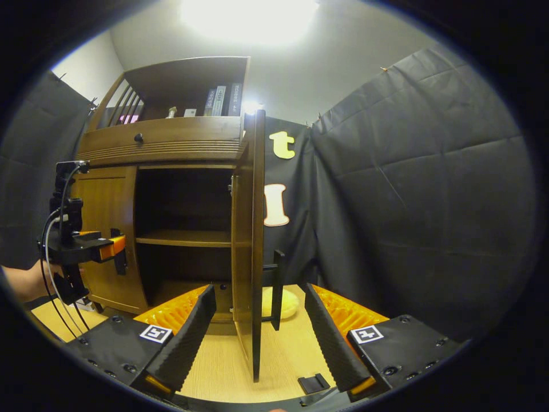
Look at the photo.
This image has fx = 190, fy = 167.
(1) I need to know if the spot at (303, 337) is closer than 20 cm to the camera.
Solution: Nope.
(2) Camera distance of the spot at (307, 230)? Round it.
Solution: That's 118 cm.
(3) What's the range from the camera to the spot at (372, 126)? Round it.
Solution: Depth: 74 cm.
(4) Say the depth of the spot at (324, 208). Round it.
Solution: The depth is 105 cm.
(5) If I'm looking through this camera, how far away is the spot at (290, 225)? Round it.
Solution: 118 cm, roughly.
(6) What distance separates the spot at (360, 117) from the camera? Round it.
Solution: About 81 cm from the camera.
